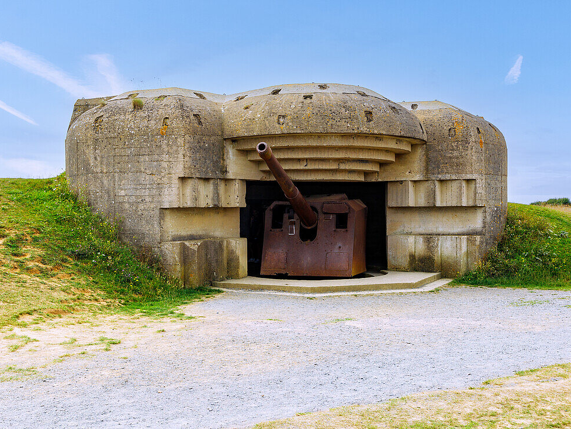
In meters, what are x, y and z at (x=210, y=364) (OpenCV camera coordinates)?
(-0.67, 1.32, 4.79)

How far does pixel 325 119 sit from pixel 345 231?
238 centimetres

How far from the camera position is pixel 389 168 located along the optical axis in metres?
11.9

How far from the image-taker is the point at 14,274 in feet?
26.1

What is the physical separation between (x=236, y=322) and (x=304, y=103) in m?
4.91

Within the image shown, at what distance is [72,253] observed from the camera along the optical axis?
9312 millimetres

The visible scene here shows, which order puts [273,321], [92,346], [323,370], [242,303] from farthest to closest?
[242,303] → [273,321] → [92,346] → [323,370]

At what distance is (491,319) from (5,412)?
5.62 m

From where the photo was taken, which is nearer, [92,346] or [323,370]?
[323,370]

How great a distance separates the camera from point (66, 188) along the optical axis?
1121cm

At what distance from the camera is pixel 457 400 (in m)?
3.46

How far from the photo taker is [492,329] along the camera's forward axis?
6200 millimetres

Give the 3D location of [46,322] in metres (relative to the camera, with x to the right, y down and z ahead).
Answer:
(-2.92, 1.31, 6.57)

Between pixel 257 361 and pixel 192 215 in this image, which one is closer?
pixel 257 361

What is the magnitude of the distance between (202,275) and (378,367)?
6.30 m

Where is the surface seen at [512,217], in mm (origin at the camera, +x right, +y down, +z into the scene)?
(5529, 71, 13396)

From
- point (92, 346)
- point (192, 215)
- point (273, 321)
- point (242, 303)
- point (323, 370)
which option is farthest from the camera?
point (192, 215)

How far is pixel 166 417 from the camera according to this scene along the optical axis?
3.45 m

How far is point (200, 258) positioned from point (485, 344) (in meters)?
6.13

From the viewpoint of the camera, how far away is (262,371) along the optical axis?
452cm

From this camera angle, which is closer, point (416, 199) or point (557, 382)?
point (557, 382)

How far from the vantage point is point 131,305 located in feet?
27.1

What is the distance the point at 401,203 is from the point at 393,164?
0.89 metres
